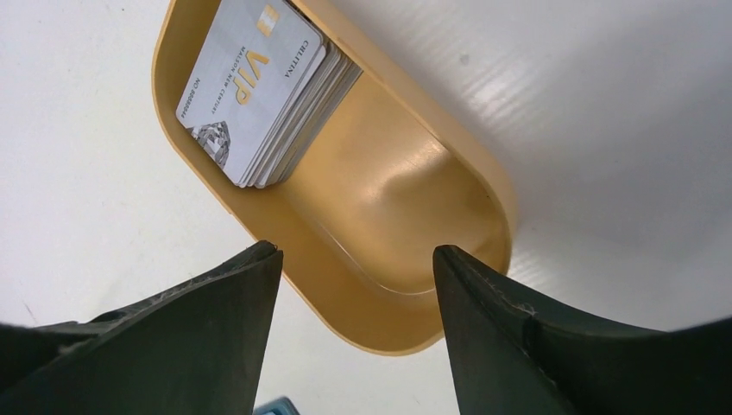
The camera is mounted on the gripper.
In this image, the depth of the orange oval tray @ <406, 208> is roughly 18.6 centimeters.
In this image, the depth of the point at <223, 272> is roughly 10.7 centimeters.
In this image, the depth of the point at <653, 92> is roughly 13.3 centimeters.
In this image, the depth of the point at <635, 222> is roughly 14.5 centimeters.
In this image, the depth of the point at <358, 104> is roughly 18.4 centimeters.
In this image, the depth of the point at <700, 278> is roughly 14.0 centimeters.
